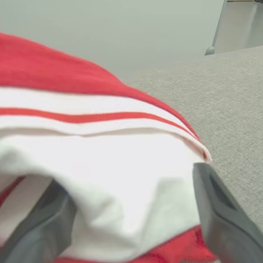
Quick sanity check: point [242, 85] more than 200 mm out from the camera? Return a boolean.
True

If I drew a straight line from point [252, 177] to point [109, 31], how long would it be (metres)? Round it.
0.58 m

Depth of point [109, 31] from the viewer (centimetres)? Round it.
71 cm

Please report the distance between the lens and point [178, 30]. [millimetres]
864 mm

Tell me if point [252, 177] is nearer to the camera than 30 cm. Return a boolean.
True

